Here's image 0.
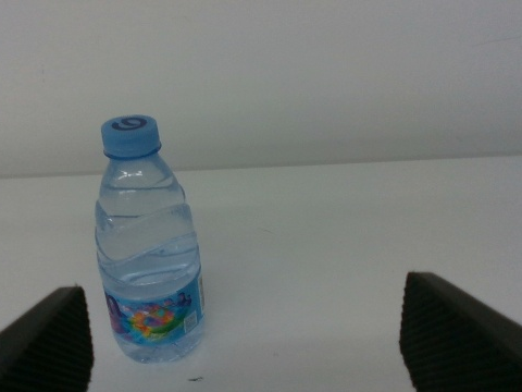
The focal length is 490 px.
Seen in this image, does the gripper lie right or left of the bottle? Right
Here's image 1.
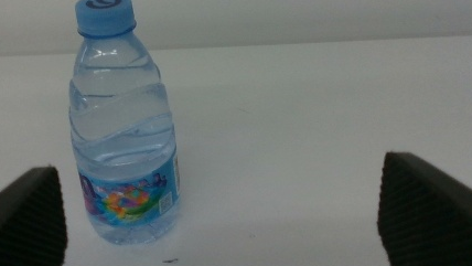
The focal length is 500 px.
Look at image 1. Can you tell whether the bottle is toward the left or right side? Left
